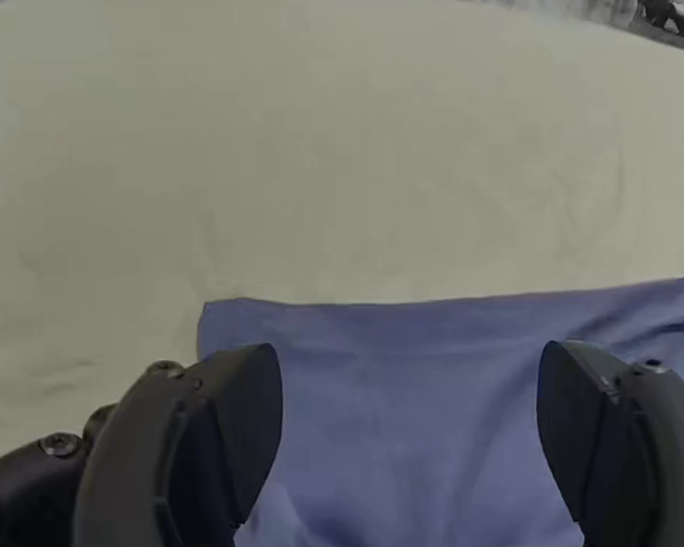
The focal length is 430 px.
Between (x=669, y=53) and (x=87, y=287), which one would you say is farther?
(x=669, y=53)

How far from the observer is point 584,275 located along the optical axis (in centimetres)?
31.6

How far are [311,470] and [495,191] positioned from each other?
283mm

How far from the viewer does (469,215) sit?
350mm

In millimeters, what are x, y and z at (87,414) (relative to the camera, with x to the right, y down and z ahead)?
(-143, 87, 217)

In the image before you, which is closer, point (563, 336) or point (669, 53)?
point (563, 336)

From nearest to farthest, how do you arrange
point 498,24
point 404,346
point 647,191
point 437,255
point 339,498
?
point 339,498, point 404,346, point 437,255, point 647,191, point 498,24

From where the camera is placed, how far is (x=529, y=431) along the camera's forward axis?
23.8 centimetres

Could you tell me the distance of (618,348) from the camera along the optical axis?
0.900 feet

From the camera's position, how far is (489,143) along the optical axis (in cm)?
42.2

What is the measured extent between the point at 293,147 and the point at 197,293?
0.173 meters

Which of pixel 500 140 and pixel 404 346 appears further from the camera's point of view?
pixel 500 140

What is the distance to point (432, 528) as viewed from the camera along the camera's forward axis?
0.665 ft

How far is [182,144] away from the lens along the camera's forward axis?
36.6 cm

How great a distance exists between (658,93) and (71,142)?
89.7 cm

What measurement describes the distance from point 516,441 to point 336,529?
11.2 cm

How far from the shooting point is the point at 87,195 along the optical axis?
313 mm

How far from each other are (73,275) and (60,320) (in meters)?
0.036

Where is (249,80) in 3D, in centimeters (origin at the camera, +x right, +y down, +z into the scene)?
(-11.1, -21.3, 45.1)

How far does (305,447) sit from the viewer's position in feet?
0.743

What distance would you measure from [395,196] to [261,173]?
115mm

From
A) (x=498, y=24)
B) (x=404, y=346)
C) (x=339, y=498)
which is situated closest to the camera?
(x=339, y=498)

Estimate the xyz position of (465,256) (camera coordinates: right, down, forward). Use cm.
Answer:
(9.3, -1.1, 32.0)
